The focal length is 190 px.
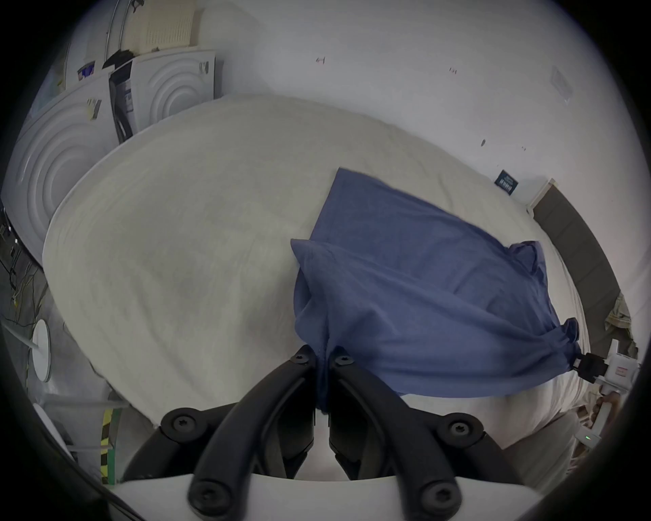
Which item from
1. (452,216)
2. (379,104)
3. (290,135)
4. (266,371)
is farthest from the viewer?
(379,104)

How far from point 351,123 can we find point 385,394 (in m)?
0.75

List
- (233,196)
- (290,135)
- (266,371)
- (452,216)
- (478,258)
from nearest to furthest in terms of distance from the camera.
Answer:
(266,371) → (233,196) → (478,258) → (452,216) → (290,135)

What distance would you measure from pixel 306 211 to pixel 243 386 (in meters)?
0.21

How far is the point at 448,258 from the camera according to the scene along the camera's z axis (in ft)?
0.81

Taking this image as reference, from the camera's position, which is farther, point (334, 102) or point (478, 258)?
point (334, 102)

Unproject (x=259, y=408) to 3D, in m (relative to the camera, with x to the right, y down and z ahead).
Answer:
(-0.022, 0.050, 0.050)

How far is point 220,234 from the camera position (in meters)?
0.20

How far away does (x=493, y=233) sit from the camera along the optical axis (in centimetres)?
36.7

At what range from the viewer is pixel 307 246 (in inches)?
8.26

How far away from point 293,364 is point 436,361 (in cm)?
16.7

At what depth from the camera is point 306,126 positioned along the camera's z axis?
17.86 inches

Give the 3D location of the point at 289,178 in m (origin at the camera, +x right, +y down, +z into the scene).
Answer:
(-0.059, -0.132, 0.285)

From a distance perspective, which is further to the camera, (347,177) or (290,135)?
(290,135)

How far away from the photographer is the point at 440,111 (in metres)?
0.68

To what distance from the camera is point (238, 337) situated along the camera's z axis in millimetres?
147

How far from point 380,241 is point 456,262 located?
12.8 cm

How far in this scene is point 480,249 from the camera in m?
0.28

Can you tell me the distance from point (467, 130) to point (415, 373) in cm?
119.6

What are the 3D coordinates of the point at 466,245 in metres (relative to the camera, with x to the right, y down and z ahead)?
(0.238, -0.027, 0.272)

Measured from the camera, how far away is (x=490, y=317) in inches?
7.73

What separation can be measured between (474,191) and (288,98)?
0.93 metres

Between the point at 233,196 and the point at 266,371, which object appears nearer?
the point at 266,371
